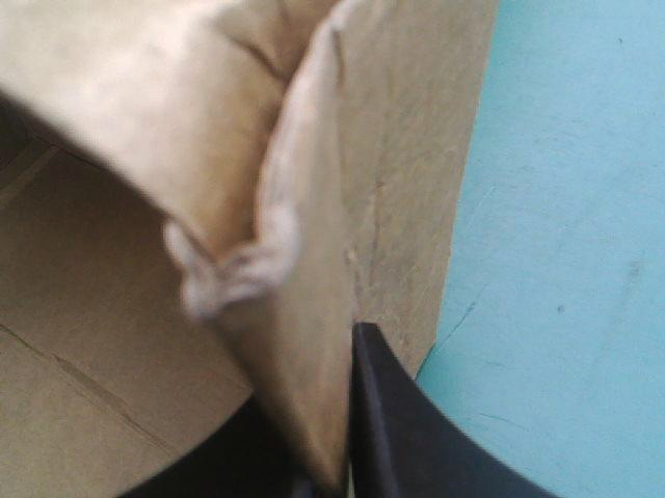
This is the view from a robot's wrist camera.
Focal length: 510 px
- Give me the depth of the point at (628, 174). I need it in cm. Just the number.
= 25
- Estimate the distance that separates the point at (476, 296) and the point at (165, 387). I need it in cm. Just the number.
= 14
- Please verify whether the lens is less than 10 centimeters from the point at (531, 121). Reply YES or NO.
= NO
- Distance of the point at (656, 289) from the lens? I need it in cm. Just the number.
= 22
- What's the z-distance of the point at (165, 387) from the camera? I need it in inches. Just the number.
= 9
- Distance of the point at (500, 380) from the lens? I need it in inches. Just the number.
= 8
